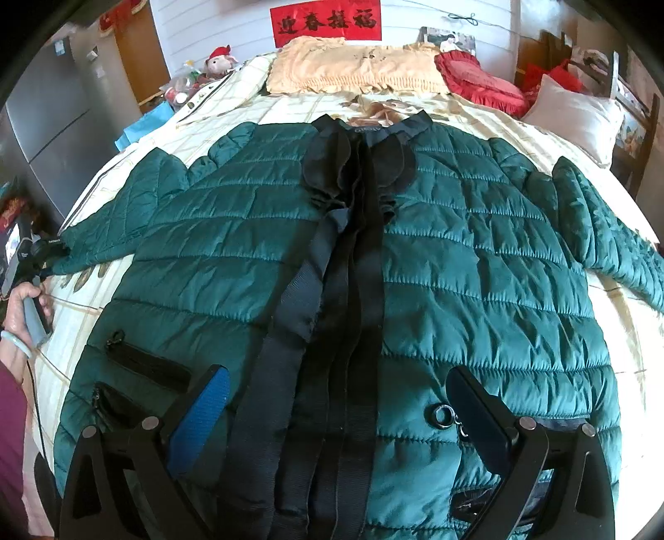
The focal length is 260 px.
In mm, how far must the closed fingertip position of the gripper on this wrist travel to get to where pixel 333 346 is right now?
12

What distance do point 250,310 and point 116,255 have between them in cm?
25.3

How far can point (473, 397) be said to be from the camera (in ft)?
0.26

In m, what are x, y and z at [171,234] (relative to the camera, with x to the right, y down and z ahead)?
(-0.154, -0.057, 0.202)

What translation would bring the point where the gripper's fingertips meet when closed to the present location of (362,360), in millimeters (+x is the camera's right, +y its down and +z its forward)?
(13, -2, 1)

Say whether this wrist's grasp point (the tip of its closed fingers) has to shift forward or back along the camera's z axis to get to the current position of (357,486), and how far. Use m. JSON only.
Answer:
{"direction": "back", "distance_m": 0.036}

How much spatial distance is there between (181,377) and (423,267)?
0.17 m

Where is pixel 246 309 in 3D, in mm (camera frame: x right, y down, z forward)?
(-54, 9, 149)

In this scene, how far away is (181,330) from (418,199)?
216 millimetres

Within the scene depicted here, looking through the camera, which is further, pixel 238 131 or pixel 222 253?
pixel 238 131

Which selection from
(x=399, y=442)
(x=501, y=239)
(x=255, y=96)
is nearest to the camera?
(x=399, y=442)

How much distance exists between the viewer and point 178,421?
0.06 m

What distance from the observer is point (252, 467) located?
96 mm

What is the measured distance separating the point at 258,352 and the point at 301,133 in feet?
0.95

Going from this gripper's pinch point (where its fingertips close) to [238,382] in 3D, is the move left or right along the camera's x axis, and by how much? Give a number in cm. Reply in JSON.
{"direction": "left", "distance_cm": 5.1}

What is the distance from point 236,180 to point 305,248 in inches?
5.42

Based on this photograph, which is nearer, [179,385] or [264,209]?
[179,385]

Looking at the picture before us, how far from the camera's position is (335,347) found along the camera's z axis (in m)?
0.14

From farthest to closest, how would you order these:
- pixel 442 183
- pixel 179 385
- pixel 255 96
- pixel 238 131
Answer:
pixel 255 96
pixel 238 131
pixel 442 183
pixel 179 385

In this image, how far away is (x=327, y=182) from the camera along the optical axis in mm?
216

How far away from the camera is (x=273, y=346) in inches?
5.11

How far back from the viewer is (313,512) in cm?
8.8

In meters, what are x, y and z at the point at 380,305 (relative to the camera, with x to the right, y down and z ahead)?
(0.027, 0.006, 0.148)

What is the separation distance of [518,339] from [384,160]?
0.21 m

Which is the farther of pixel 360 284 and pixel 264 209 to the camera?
pixel 264 209

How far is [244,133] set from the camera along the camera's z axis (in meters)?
0.29

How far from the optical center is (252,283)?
0.520 ft
